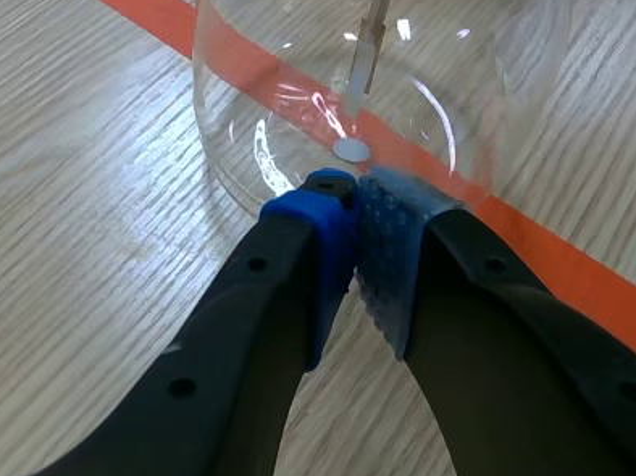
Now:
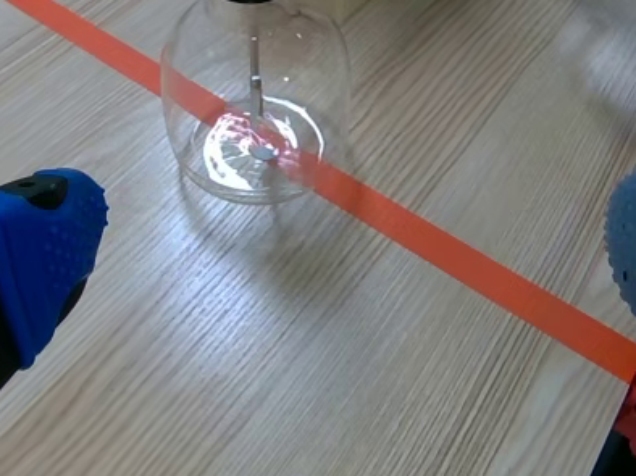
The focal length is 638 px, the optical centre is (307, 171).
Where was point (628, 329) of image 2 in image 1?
out of view
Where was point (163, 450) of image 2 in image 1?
out of view
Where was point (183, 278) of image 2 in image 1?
hidden
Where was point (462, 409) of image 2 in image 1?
out of view
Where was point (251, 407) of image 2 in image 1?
out of view
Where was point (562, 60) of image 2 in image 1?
out of view
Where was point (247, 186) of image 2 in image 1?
hidden
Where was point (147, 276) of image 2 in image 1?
hidden
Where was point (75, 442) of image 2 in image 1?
out of view
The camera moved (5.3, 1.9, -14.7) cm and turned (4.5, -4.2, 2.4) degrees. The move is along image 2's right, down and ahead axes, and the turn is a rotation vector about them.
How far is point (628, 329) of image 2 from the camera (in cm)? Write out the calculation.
Same point in image 1: out of view, so can't triangulate
Estimated depth ≈ 29.3 cm
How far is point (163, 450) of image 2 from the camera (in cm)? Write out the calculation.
Same point in image 1: out of view, so can't triangulate
Estimated depth ≈ 26.0 cm
